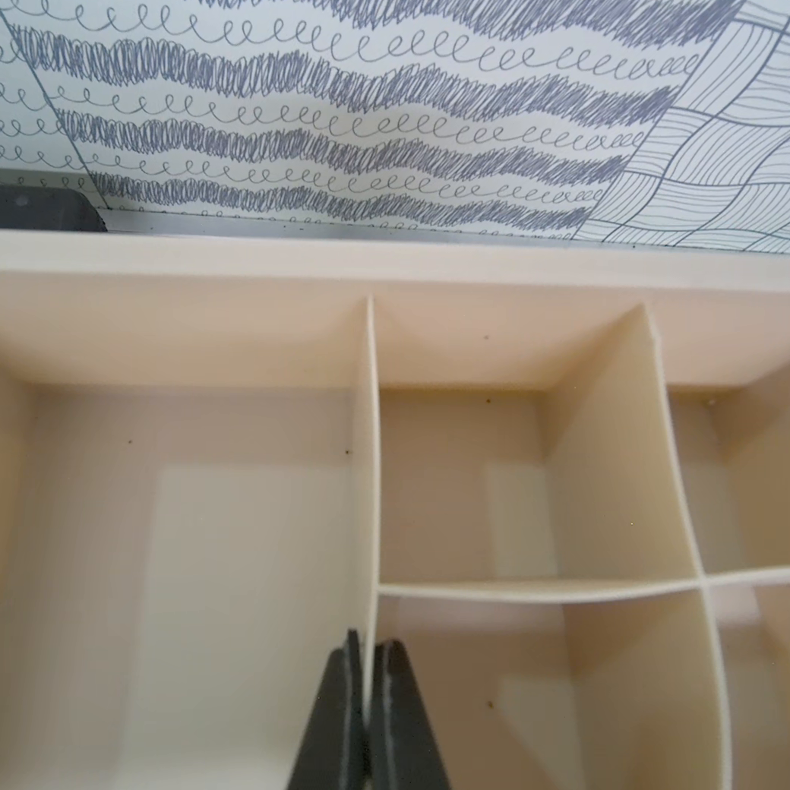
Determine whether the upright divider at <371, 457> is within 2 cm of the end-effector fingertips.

no

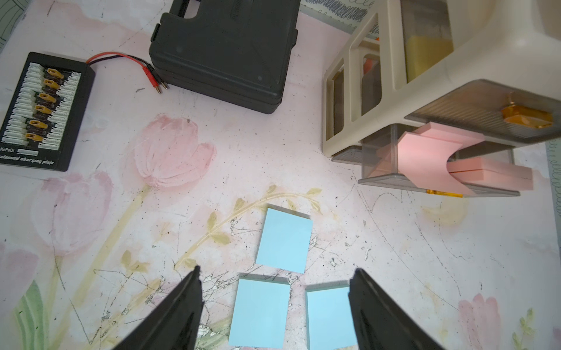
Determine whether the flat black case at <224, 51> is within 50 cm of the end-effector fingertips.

yes

